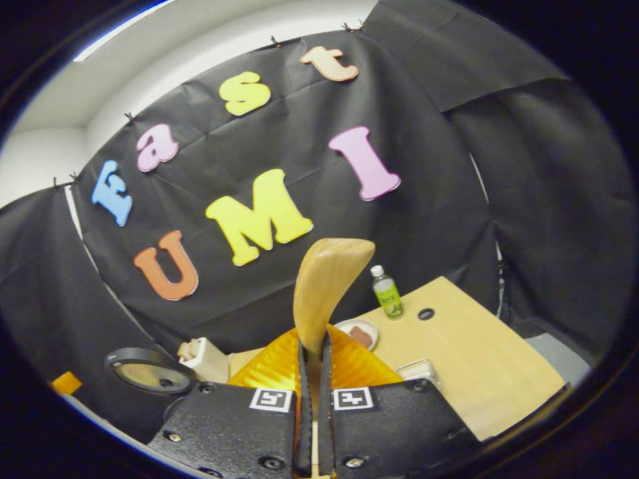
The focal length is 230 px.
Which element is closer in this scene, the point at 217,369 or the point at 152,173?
the point at 217,369

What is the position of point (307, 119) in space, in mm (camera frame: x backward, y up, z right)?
(-764, 547, -40)

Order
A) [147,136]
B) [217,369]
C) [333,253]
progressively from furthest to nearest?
1. [147,136]
2. [217,369]
3. [333,253]

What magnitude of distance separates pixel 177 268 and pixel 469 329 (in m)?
1.082

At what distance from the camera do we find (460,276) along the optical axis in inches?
33.95

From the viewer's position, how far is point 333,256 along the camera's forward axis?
0.320 ft

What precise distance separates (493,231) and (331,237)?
801 millimetres

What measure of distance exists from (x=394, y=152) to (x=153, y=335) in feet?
5.004

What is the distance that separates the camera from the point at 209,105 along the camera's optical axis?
0.715 m

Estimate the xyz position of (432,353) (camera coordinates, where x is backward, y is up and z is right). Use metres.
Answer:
(-0.433, -0.327, 0.294)

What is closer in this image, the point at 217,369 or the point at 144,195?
the point at 217,369

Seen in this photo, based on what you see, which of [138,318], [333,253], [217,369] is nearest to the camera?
[333,253]

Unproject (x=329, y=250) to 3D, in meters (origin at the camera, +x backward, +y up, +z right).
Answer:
(-0.098, -0.005, 0.004)

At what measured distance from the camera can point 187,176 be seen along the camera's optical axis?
768 mm

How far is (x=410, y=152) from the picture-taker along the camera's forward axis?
0.779 metres

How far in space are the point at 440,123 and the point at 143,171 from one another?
1367 millimetres

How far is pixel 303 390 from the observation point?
70 millimetres

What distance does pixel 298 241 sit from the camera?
2.757 feet

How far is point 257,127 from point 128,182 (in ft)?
2.170

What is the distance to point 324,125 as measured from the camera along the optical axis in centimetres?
77.3

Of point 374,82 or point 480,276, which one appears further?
point 480,276

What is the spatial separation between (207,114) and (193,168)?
0.959 ft

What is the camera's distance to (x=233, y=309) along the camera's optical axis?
85.3 centimetres
